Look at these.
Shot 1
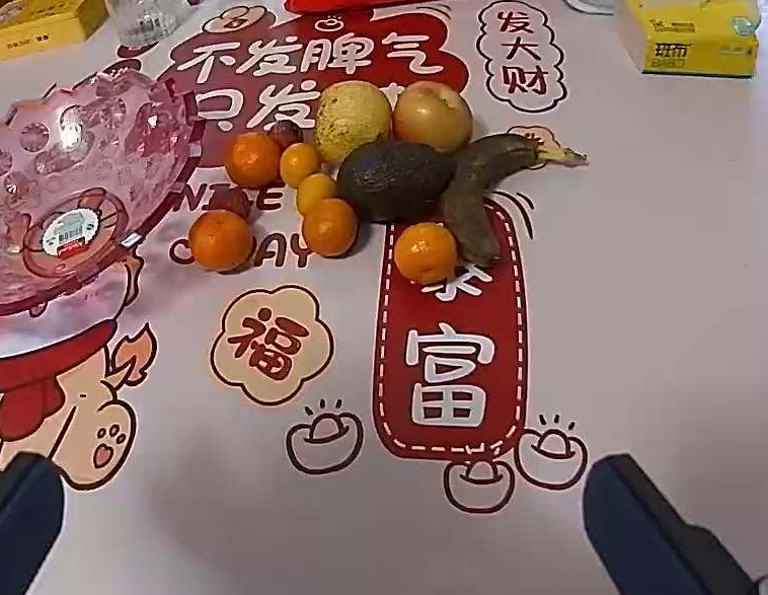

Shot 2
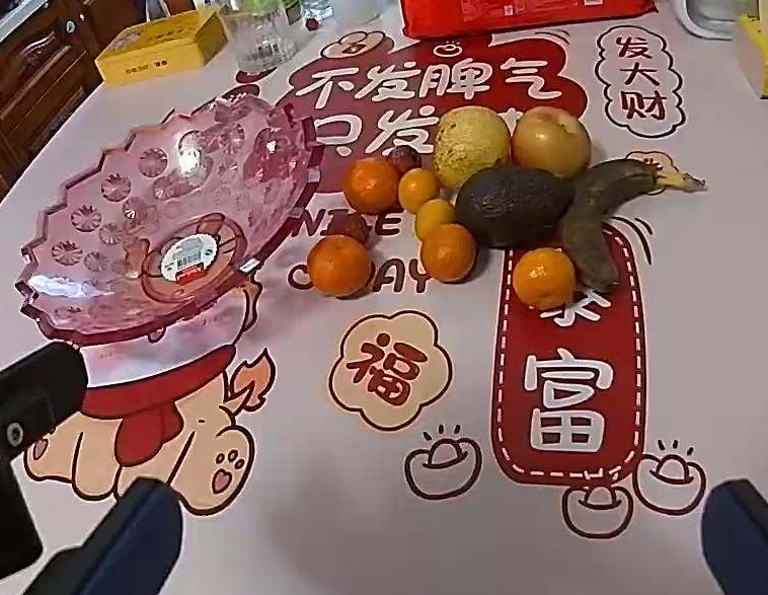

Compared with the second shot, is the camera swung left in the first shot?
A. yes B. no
B
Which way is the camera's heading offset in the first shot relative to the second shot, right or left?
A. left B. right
B
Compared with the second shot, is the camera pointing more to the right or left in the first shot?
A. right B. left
A
